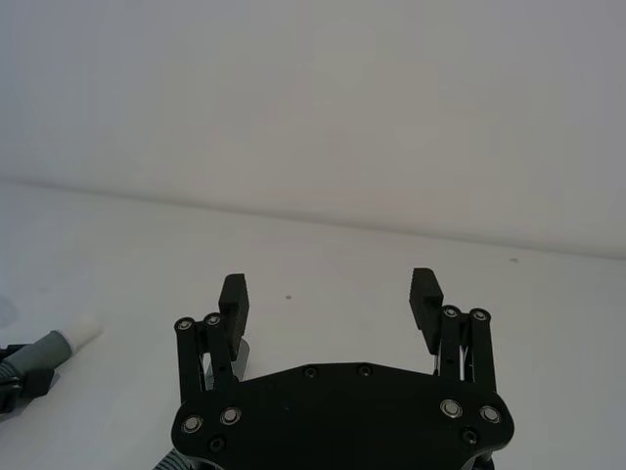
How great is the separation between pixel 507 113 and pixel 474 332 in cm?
32.3

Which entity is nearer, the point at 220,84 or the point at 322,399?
the point at 322,399

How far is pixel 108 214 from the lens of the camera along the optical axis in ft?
1.685

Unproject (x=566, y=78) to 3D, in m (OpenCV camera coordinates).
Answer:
(0.237, -0.147, 0.359)

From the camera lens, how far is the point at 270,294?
399 millimetres

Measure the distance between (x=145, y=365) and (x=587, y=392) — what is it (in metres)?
0.352

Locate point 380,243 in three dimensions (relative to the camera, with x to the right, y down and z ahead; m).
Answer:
(0.083, 0.011, 0.486)

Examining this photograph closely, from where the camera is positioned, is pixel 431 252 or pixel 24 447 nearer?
pixel 24 447

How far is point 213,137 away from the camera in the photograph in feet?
1.600

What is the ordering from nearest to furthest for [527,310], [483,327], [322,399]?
1. [322,399]
2. [483,327]
3. [527,310]

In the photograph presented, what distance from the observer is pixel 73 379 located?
0.305 metres

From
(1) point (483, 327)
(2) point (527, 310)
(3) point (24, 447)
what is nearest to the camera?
(1) point (483, 327)

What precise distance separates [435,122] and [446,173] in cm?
6.2

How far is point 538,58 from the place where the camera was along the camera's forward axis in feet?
1.163

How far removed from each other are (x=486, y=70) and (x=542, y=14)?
0.195 ft

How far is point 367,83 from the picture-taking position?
1.328 ft

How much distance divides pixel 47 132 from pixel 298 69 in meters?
0.399

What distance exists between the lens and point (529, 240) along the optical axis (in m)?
0.457

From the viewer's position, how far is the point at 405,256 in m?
0.466

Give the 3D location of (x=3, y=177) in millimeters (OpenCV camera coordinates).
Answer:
(-505, -93, 617)

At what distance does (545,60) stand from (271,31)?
0.880ft

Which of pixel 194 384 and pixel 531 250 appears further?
pixel 531 250

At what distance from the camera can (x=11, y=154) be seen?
1.946ft
